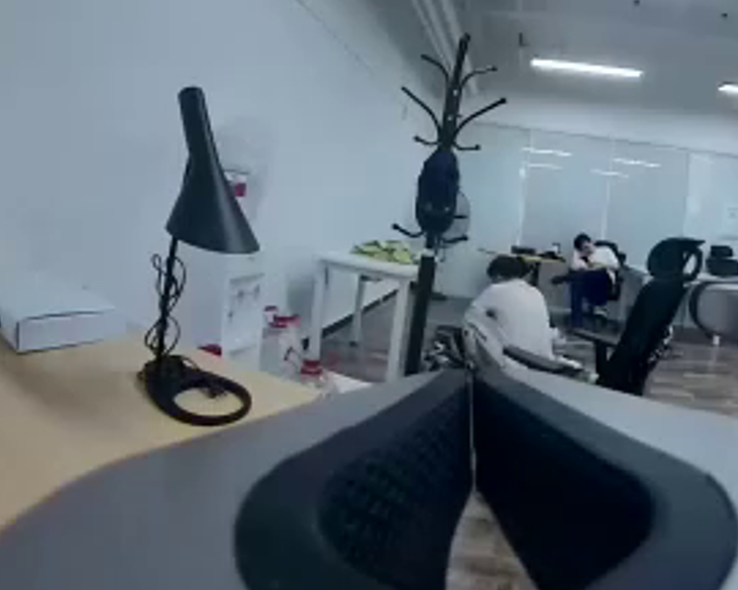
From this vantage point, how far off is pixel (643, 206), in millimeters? 4321 mm
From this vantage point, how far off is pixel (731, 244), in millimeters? 4121 mm
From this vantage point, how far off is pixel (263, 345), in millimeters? 2058 mm
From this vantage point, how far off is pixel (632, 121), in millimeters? 4152 mm
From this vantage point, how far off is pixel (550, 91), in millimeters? 4412 mm
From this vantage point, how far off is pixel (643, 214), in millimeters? 4343 mm
